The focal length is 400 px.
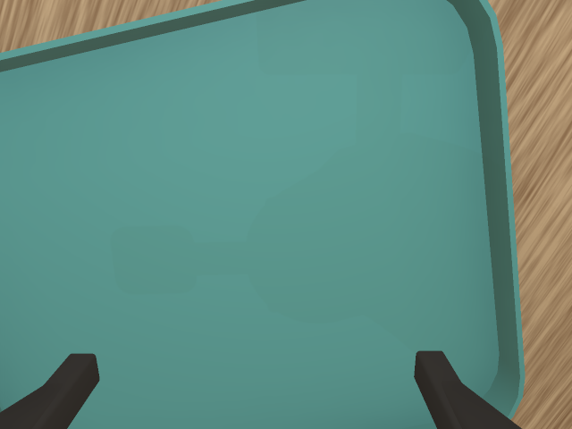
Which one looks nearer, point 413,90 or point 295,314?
point 413,90

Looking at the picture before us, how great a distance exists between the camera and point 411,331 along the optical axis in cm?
17.3

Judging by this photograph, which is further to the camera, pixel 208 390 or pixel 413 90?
pixel 208 390

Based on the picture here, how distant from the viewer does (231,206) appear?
15.7cm

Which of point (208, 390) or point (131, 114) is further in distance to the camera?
point (208, 390)

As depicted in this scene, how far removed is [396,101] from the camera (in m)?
0.148

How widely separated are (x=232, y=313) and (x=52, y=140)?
0.319 feet

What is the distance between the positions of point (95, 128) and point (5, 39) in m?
0.042

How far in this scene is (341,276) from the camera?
166 millimetres

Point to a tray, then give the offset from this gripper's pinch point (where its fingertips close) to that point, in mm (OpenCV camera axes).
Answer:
(262, 214), offset (-1, -42, 48)

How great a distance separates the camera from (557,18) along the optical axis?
144 mm

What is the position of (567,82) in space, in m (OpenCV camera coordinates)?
(0.106, -0.050, 0.150)

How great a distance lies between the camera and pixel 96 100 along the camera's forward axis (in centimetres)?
14.5

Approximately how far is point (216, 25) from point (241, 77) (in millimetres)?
19

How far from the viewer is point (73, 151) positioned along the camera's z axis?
150 millimetres

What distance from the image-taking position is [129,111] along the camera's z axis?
0.480 feet

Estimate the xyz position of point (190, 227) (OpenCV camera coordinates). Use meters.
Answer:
(-0.038, 0.005, 0.158)

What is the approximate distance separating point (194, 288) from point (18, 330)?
0.255 feet
